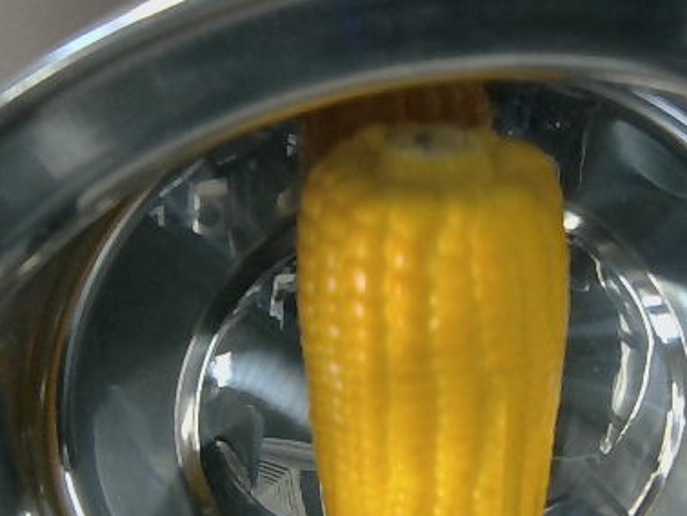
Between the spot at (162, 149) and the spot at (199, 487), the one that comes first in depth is the spot at (162, 149).
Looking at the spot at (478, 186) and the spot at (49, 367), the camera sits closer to the spot at (478, 186).
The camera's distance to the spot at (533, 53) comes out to 10.7 cm.
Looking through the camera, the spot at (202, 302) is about 19.6 cm away.
